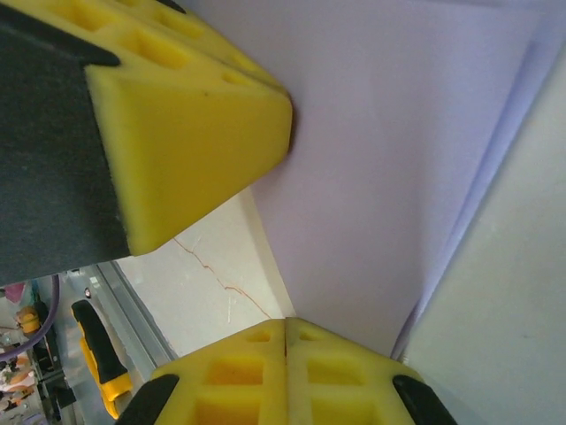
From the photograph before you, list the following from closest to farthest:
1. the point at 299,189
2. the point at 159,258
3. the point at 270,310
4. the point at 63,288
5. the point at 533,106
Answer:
the point at 533,106 < the point at 299,189 < the point at 270,310 < the point at 159,258 < the point at 63,288

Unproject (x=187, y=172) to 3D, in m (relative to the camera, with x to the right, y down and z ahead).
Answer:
(-0.016, -0.007, 0.061)

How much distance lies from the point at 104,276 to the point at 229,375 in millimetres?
222

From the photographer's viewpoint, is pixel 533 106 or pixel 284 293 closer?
pixel 533 106

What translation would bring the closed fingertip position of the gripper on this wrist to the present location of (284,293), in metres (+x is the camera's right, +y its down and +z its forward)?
(-0.001, -0.011, 0.001)

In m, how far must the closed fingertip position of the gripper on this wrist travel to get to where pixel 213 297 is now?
0.04

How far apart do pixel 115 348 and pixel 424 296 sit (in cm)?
26.1

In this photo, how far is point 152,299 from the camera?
182mm

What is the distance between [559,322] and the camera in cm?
4.8

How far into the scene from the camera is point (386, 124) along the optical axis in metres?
0.06

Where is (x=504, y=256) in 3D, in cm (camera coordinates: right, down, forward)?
(3.4, 0.7, 5.2)

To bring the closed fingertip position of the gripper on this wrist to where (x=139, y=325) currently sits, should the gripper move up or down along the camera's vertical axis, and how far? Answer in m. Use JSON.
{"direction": "down", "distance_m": 0.038}

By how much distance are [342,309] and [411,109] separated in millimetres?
46

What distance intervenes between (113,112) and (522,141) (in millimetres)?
56

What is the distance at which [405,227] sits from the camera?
0.06 m

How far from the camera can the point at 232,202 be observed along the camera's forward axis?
10.5 centimetres

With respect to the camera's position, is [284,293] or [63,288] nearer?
[284,293]

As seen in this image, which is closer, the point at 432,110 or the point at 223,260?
the point at 432,110

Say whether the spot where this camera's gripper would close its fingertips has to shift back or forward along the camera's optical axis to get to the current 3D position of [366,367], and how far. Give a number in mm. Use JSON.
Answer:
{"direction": "back", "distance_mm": 27}

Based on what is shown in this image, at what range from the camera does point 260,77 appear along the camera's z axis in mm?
73

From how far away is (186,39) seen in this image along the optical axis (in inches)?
2.72

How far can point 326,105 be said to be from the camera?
70 millimetres

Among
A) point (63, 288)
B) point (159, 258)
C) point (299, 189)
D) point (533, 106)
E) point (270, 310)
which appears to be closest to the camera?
point (533, 106)

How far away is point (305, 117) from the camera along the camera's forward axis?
0.247 ft

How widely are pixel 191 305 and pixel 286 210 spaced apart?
0.264ft

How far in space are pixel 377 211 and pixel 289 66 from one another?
36 mm

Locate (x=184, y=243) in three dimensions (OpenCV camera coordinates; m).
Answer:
(-0.038, 0.012, 0.137)
